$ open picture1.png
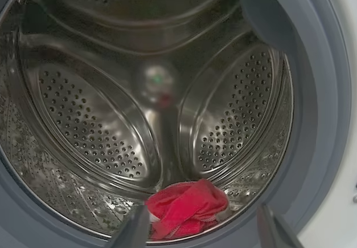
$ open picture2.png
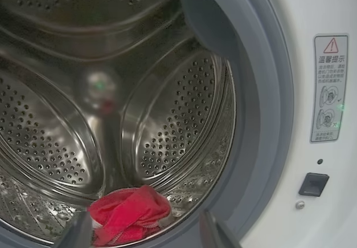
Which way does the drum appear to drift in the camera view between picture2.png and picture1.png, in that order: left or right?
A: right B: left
A: right
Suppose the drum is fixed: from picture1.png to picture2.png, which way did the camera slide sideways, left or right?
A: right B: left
A: right
